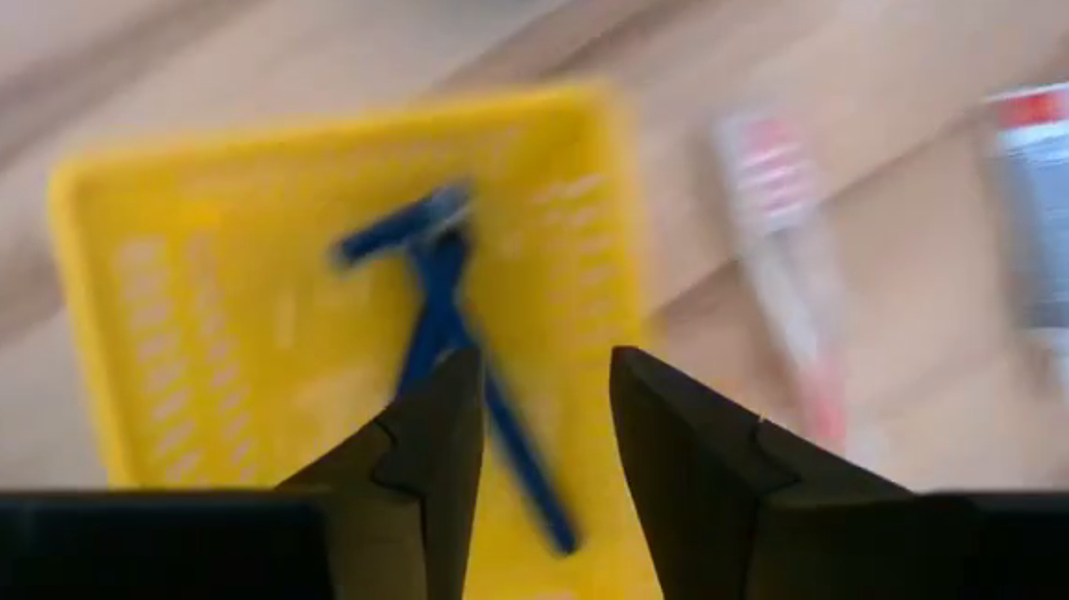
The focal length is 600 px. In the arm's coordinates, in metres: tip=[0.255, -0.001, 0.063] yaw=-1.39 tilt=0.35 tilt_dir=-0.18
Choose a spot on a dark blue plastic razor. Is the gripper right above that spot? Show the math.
Dark blue plastic razor: at (451, 325)
Spot straight below the gripper: (500, 333)
Offset right in the picture ≈ -0.015 m
Offset up in the picture ≈ 0.003 m
Picture right, in the arm's axes = (cos(yaw), sin(yaw)) = (cos(-1.39), sin(-1.39)) = (0.180, -0.984)
Picture up, in the arm's axes = (-sin(yaw), cos(yaw)) = (0.984, 0.180)
Move = offset right · picture right + offset up · picture up = -0.015 · (0.180, -0.984) + 0.003 · (0.984, 0.180) = (0.000, 0.015) m
Target = tip + move = (0.255, -0.001) + (0.000, 0.015) = (0.255, 0.014) m
Distance to move = √(0.000² + 0.015²) = 0.015 m
Lined up (within 0.02 m)? 0.015 < 0.02, so yes
